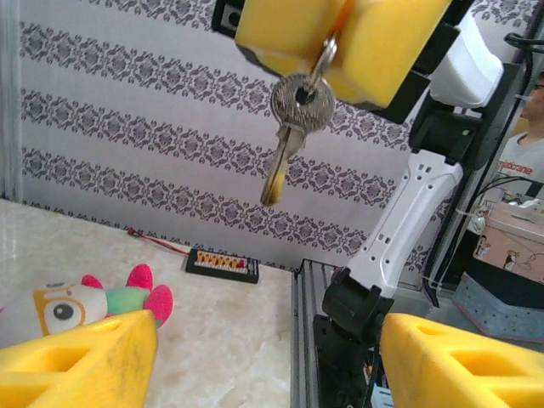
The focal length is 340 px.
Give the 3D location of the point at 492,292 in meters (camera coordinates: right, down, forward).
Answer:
(0.459, 0.175, 0.672)

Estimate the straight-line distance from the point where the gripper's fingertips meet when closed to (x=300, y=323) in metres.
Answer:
0.514

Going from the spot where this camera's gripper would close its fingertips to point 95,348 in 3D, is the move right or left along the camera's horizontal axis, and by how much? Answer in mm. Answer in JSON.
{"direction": "left", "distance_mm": 37}

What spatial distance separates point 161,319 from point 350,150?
19.42 inches

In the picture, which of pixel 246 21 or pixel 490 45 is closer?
pixel 246 21

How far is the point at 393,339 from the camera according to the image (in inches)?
3.42

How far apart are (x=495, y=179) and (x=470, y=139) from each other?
354mm

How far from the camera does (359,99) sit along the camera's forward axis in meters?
0.097

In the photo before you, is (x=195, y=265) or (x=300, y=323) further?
(x=195, y=265)

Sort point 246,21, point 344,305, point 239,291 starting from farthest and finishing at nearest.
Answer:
point 239,291 → point 344,305 → point 246,21

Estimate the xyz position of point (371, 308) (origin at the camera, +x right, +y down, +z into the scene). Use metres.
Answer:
(0.133, 0.129, 0.425)

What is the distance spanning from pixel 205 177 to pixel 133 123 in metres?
0.194

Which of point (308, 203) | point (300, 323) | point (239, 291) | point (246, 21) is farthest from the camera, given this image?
point (308, 203)

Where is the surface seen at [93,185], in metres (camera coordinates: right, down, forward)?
(-0.410, -0.050, 0.790)

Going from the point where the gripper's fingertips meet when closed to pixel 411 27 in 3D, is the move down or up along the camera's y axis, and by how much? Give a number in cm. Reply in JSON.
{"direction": "up", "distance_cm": 7.9}

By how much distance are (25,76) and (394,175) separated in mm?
830

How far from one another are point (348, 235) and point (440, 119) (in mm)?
389

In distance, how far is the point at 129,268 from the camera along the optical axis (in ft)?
2.002

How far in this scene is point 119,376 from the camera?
7.3 cm

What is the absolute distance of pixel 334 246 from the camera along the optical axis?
78.4 cm

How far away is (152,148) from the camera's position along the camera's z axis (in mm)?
748

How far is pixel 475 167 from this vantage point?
41.6cm

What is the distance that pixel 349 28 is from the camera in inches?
2.87

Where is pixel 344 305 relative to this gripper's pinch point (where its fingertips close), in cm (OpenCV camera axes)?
(10.3, 9.6, 34.7)

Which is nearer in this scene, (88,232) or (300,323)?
(300,323)

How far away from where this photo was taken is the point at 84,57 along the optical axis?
69.6cm

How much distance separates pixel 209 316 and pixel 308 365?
0.172 meters
